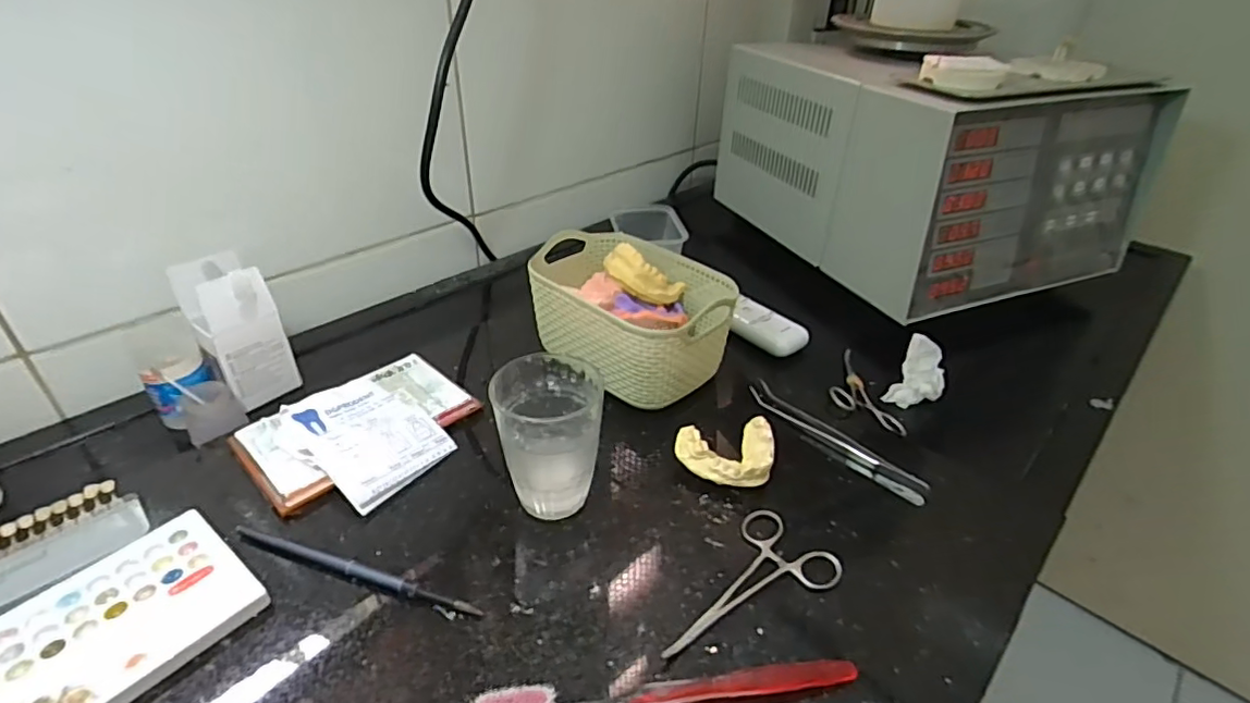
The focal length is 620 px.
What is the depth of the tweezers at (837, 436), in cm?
47.2
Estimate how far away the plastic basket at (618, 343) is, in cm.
53.3
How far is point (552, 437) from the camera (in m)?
0.371
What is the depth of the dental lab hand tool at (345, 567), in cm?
36.3
